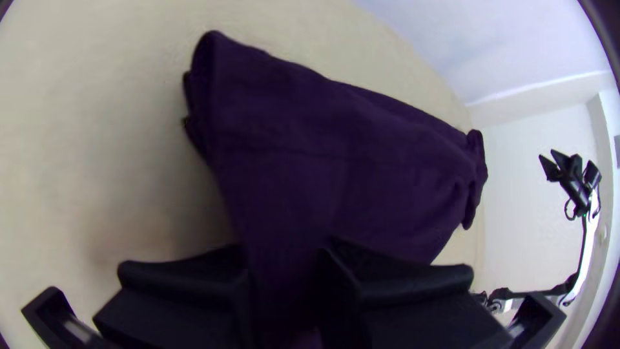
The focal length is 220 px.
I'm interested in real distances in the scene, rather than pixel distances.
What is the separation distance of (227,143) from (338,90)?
0.313 ft

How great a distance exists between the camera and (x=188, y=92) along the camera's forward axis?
0.106 metres

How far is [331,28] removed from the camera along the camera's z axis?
192 millimetres

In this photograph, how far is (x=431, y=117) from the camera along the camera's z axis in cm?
28.3

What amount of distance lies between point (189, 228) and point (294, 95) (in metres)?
0.103

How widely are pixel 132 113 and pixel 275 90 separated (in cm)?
8.7

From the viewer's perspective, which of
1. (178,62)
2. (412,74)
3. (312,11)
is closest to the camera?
(178,62)

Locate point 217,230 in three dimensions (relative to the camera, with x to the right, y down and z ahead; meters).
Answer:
(-0.040, 0.027, 0.109)

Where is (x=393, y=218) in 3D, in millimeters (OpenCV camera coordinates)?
(86, 34, 178)

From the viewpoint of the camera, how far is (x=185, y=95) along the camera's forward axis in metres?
0.106

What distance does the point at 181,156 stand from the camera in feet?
0.339

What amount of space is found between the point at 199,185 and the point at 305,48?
140 mm

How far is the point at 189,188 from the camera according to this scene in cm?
10.4

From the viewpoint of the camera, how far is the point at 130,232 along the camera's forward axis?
83 mm

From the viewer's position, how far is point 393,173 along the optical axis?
0.598ft

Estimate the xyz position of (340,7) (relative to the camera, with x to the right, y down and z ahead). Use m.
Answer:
(0.058, -0.214, 0.214)

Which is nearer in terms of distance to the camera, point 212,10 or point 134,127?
point 134,127

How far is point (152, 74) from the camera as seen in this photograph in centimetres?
9.6

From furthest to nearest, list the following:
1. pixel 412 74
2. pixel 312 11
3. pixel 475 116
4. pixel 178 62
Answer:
pixel 475 116 > pixel 412 74 > pixel 312 11 > pixel 178 62

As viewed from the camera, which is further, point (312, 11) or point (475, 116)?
point (475, 116)

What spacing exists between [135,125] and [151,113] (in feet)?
0.035

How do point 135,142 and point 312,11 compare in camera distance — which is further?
point 312,11

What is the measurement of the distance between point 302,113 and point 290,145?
2.6 centimetres
